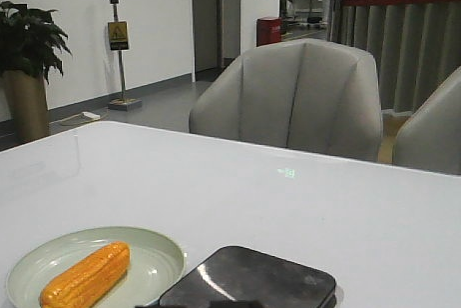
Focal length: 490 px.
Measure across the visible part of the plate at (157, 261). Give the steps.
True span ≈ 19.2 cm
Edge pixels: (6, 291), (184, 266)
Span in the image = √((184 − 6)² + (291 − 266)²) = 180 px
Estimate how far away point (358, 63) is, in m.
1.14
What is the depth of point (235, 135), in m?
1.29
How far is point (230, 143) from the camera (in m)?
1.03
